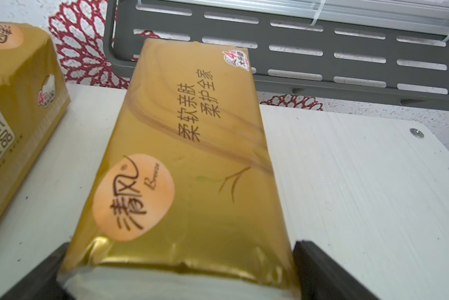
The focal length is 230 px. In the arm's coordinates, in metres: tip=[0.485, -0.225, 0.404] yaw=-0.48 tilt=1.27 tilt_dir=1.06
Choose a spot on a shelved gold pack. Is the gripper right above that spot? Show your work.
Shelved gold pack: pixel (186, 164)
Spot straight below the gripper: (194, 253)
Error right in the picture ~ -0.007 m
Error up in the picture ~ 0.020 m
Picture right, in the arm's axes = (cos(yaw), sin(yaw)) = (cos(-0.48), sin(-0.48)) = (0.887, -0.462)
Picture up, in the arm's axes = (-sin(yaw), cos(yaw)) = (0.462, 0.887)
Move = error right * picture right + error up * picture up = -0.007 * (0.887, -0.462) + 0.020 * (0.462, 0.887) = (0.003, 0.021) m
Target = tip + move = (0.485, -0.225) + (0.003, 0.021) = (0.488, -0.204) m
Length of the move = sqrt(0.003**2 + 0.021**2) = 0.021 m
Lined up (within 0.02 m)? 0.021 >= 0.02, so no
